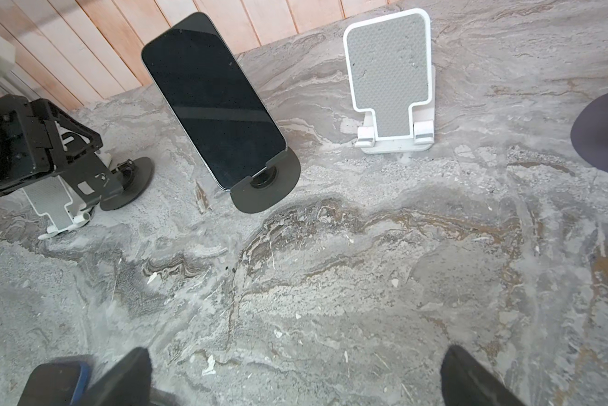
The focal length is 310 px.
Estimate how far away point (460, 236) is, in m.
0.22
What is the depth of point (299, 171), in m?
0.32
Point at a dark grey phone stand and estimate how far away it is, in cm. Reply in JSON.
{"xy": [256, 193], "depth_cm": 32.6}
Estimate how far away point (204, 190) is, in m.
0.36
